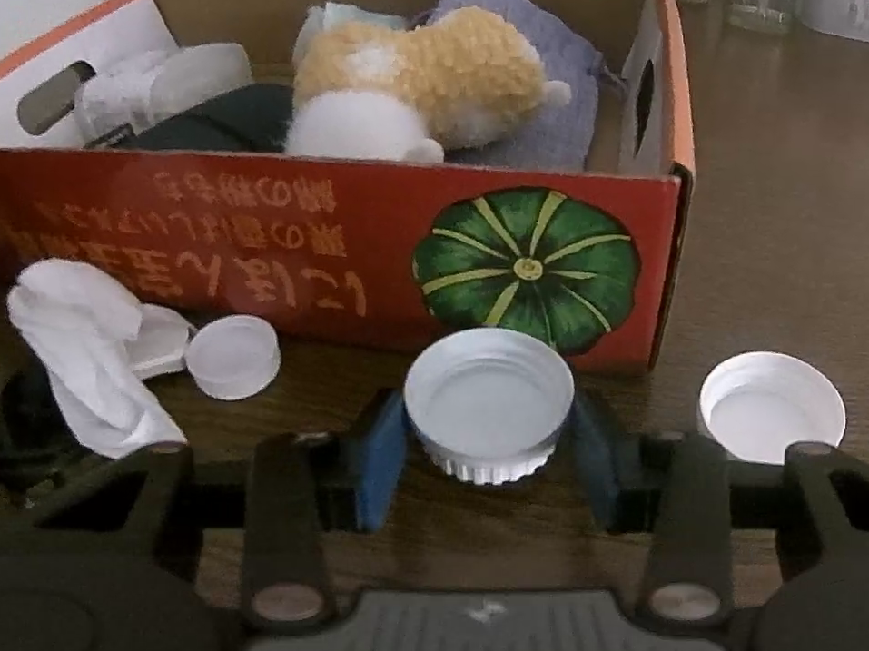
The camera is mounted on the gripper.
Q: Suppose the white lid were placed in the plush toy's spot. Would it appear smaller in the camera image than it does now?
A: yes
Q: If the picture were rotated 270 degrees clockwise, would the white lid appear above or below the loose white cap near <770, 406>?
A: below
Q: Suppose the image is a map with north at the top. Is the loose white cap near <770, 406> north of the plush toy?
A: no
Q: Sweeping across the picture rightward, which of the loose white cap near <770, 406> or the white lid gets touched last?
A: the loose white cap
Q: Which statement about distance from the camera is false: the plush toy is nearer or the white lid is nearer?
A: the plush toy is nearer
